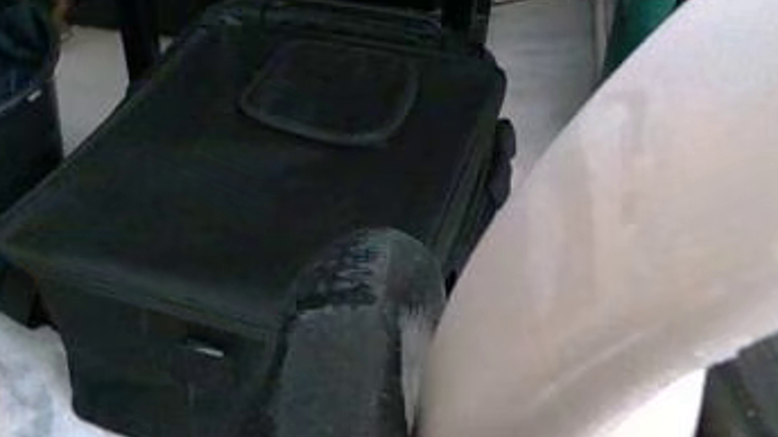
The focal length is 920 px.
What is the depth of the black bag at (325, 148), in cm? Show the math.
Real span ~ 52.5 cm
Edge pixels: (60, 332), (476, 45)
Apparent span = sqrt((476 - 60)**2 + (332 - 45)**2) = 505 px
Depth = focal length * real span / apparent span = 920 * 52.5 / 505 = 95.6 cm
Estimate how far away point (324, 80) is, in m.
0.958
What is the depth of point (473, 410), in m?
0.062
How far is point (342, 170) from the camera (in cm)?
84.4
